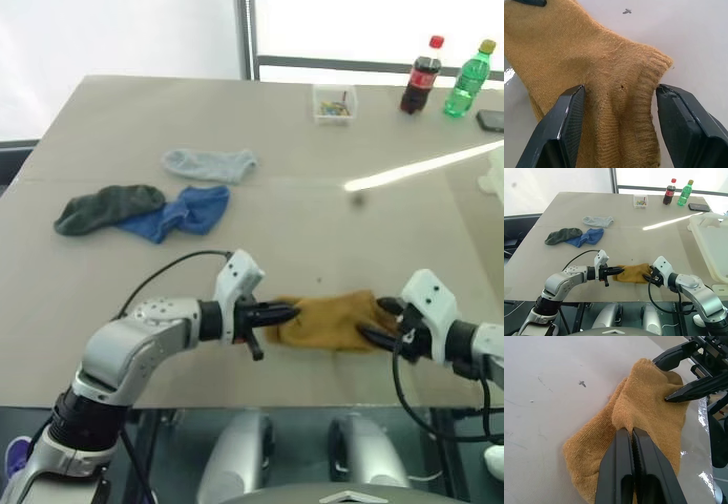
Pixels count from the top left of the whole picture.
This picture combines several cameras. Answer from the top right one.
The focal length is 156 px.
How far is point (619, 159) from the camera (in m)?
0.081
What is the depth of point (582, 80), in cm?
10.5
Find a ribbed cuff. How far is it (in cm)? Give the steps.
Position in the image: (644, 101)
Endpoints: (643, 156), (656, 51)
Size in pixels = √((656 − 643)² + (156 − 51)²) = 106 px
Actual size ≈ 5.8 cm
Depth = focal length × actual size / size in pixels = 156 × 5.8 / 106 = 8.5 cm
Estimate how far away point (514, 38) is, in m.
0.132
